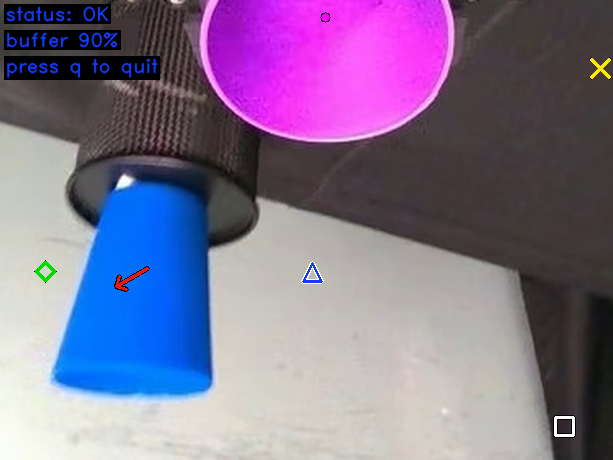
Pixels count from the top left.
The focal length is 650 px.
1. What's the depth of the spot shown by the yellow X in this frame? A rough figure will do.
Approximately 346 mm.
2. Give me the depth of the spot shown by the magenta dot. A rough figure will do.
Approximately 171 mm.
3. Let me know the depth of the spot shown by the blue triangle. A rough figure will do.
Approximately 827 mm.
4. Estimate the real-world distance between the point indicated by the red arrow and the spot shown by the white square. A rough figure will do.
Approximately 793 mm.
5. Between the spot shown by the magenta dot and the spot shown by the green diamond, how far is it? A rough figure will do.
Approximately 565 mm.
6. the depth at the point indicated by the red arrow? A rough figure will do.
Approximately 262 mm.
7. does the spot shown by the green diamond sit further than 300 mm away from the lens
Yep.
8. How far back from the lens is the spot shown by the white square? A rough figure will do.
Approximately 872 mm.
